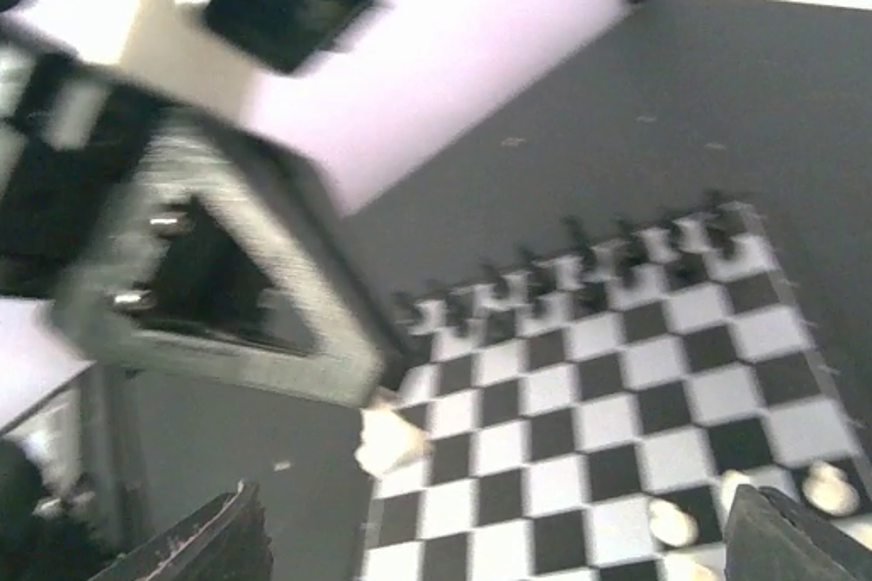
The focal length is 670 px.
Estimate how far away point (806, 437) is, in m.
0.31
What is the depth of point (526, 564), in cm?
32.5
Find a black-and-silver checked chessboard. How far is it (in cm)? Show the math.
Location: (512, 559)
Edge pixels: (362, 552), (836, 396)
Size in the image = sqrt((836 - 362)^2 + (552 - 396)^2) = 499 px
Real size: about 26.2 cm
Distance = focal length * real size / size in the image = 670 * 26.2 / 499 = 35.2 cm
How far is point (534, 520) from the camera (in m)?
0.34
